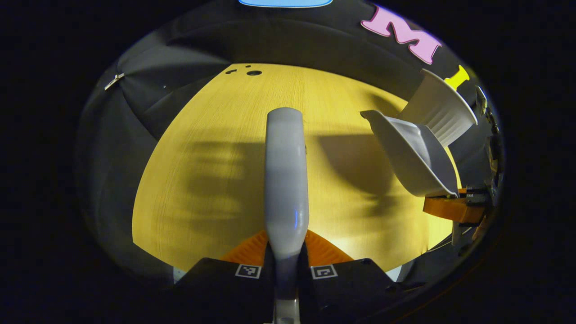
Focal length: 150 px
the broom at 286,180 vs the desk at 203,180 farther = the desk
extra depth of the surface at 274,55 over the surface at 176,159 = 176 millimetres
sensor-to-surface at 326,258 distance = 80 millimetres
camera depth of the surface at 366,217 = 207 millimetres
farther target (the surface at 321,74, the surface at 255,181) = the surface at 321,74
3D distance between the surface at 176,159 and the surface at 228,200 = 145 millimetres
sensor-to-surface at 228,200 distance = 198 millimetres
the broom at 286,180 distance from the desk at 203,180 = 168 millimetres
